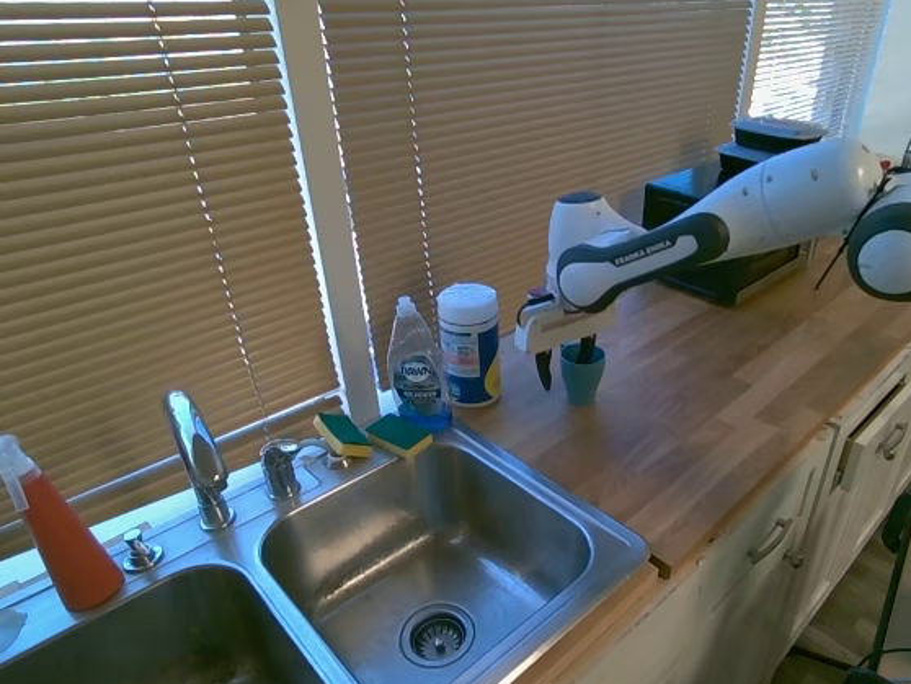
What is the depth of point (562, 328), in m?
1.101
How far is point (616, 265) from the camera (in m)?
0.877
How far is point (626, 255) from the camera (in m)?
0.865
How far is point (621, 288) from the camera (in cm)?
88.9
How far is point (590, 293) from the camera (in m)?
0.909
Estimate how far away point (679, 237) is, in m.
0.822
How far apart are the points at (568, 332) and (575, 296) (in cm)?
19.6
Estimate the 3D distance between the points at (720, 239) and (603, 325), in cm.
37.7
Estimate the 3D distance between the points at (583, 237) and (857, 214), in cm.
38.1
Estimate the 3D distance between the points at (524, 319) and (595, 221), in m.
0.192
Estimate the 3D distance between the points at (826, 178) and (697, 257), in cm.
16.6
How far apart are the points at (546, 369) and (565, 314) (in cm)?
11.1
